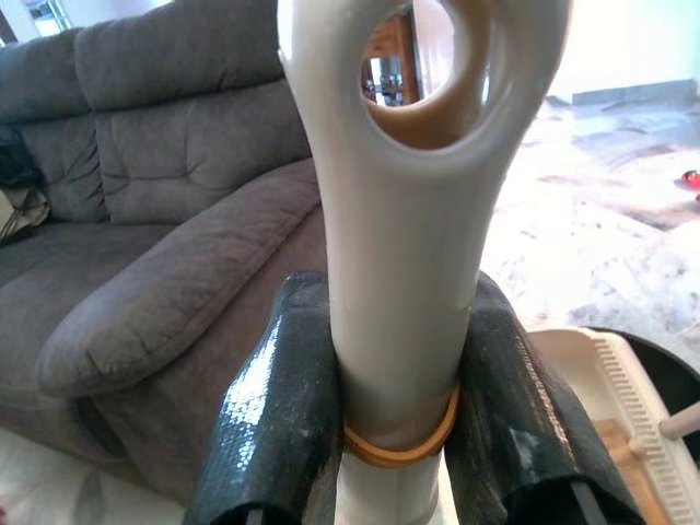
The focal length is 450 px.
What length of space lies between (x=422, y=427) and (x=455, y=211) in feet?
0.120

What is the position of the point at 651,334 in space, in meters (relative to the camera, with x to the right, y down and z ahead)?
(0.746, 0.183, 1.110)

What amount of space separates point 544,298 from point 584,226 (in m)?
0.442

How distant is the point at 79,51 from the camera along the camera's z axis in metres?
1.207

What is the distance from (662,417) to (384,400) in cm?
48.4

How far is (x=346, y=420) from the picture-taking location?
0.070 metres

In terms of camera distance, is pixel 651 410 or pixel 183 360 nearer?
pixel 651 410

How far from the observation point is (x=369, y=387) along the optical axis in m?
0.065

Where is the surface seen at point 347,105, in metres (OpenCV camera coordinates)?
(-0.001, -0.025, 0.071)

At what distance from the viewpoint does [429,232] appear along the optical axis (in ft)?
0.252

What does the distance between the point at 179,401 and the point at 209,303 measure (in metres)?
0.154

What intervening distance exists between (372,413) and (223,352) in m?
0.712

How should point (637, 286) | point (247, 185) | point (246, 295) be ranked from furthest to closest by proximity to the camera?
1. point (637, 286)
2. point (247, 185)
3. point (246, 295)

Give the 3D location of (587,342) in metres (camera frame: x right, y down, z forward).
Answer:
(0.254, 0.089, 0.481)

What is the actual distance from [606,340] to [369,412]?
49.1cm

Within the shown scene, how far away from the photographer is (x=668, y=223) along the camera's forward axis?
4.882ft

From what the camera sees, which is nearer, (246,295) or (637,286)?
(246,295)

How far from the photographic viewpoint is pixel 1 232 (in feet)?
4.058

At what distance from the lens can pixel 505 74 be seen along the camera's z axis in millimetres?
78

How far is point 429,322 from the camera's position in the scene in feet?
0.198

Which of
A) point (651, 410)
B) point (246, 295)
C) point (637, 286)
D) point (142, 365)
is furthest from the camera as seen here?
point (637, 286)

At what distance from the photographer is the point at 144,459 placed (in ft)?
2.692

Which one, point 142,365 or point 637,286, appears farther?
point 637,286
